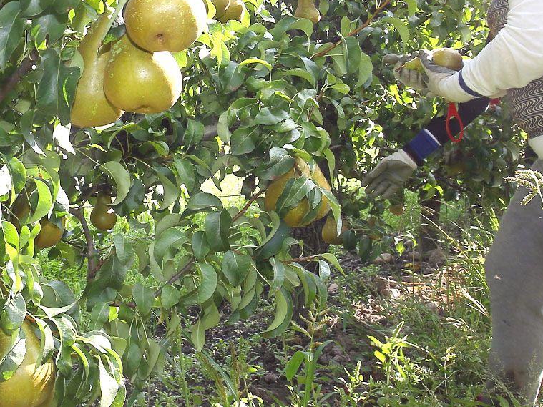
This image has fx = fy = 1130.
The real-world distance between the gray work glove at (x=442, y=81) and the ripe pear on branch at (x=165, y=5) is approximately 0.83 meters.
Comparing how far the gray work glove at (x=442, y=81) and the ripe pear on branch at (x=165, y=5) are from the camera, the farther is the gray work glove.
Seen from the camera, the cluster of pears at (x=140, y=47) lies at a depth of 1.20 meters.
